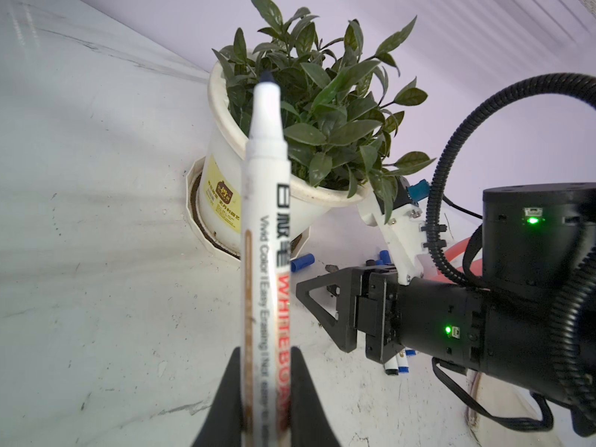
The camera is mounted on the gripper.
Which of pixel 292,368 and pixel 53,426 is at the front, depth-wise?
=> pixel 292,368
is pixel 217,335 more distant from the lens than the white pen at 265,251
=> yes
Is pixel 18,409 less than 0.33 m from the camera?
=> yes
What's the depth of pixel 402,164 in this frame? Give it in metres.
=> 0.194 m
